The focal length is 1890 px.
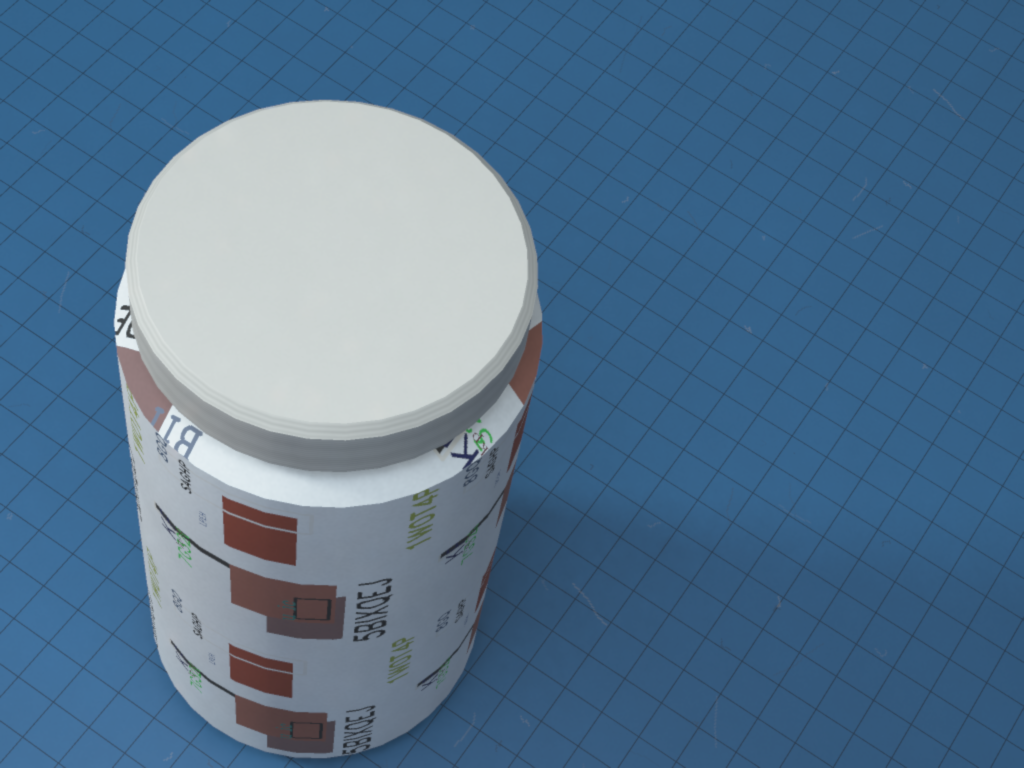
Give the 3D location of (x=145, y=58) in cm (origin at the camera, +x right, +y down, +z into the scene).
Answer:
(-10.3, -9.1, 53.1)

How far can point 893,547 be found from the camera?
0.477 metres

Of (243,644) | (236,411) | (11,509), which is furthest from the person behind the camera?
(11,509)

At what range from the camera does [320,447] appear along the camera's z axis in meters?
0.309

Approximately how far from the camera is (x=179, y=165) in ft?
1.078

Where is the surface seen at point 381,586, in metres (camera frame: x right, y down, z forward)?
(-0.024, 0.038, 0.352)

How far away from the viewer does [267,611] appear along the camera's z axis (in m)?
0.360

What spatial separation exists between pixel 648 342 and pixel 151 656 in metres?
0.154

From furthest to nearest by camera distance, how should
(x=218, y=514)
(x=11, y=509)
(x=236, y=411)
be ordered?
(x=11, y=509)
(x=218, y=514)
(x=236, y=411)

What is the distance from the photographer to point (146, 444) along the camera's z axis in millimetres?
335

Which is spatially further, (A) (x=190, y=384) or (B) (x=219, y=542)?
(B) (x=219, y=542)

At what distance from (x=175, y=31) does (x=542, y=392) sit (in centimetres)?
15.3

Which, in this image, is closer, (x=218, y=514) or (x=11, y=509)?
(x=218, y=514)

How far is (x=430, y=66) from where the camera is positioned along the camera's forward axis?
0.541m

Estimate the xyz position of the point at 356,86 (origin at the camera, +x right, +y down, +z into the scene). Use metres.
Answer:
(-0.044, -0.084, 0.534)

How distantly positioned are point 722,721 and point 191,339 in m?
0.192

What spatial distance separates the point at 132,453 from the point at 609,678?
0.477 feet

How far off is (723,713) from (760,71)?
201mm

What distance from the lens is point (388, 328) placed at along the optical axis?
31.6 centimetres

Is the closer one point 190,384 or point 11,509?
point 190,384

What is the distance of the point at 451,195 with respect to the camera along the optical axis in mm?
332

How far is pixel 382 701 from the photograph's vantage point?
0.405 metres

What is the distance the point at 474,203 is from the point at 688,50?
240mm
